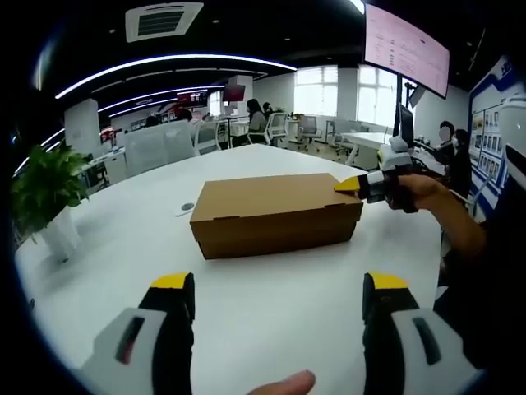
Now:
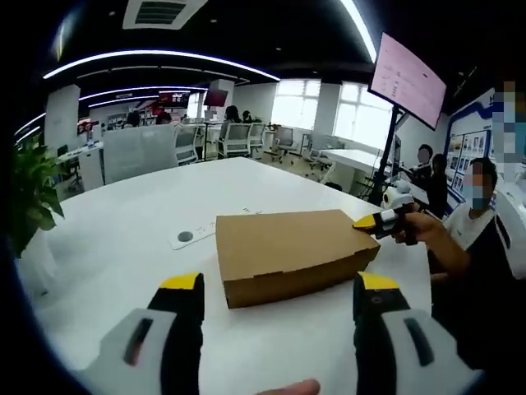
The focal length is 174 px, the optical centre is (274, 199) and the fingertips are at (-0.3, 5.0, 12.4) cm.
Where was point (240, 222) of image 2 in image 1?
[225, 184]
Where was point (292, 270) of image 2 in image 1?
[251, 215]
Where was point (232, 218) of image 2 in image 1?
[218, 182]
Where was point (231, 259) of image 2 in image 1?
[203, 208]
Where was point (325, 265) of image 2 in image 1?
[291, 215]
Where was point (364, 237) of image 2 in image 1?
[347, 199]
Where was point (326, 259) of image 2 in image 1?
[291, 210]
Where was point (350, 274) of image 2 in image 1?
[336, 235]
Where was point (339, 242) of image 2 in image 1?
[312, 197]
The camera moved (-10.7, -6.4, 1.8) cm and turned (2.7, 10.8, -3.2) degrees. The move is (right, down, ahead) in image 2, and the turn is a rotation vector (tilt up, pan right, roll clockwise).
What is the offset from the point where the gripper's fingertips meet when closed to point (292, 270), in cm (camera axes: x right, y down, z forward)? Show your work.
In image 1: (251, 215)
Lens distortion: small
With the camera's turn undone = (251, 215) rotated by (-2.7, -10.8, 3.2) degrees = (215, 222)
Disparity in x = 215 - 292 = -77 px
Pixels from centre = 215 - 274 = -59 px
Depth = (focal length · move right - pixels from centre · move ahead) / disparity = (174 · (-10.7) - (-59) · 1.8) / (-77) = (-1861.8 - (-106.2)) / (-77) = -1755.6 / (-77) = 22.8 cm
Right of the camera ≈ 2.5 cm
Down from the camera ≈ 9.9 cm
Offset = (right, down, depth) - fingertips = (2.5, 9.9, 22.8) - (-0.3, 5.0, 12.4) = (2.8, 4.9, 10.4) cm
If I closed now, would that point be between the fingertips? no
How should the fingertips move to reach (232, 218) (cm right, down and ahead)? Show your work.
In image 1: (218, 182)
Lens distortion: small
With the camera's turn undone = (218, 182) rotated by (-2.7, -10.8, 3.2) degrees = (180, 185)
Disparity in x = 180 - 232 = -52 px
Pixels from centre = 180 - 274 = -94 px
Depth = (focal length · move right - pixels from centre · move ahead) / disparity = (174 · (-10.7) - (-94) · 1.8) / (-52) = (-1861.8 - (-169.2)) / (-52) = -1692.6 / (-52) = 32.5 cm
Right of the camera ≈ -8.2 cm
Down from the camera ≈ 3.7 cm
Offset = (right, down, depth) - fingertips = (-8.2, 3.7, 32.5) - (-0.3, 5.0, 12.4) = (-7.9, -1.3, 20.1) cm
If I closed now, would that point be between the fingertips? no
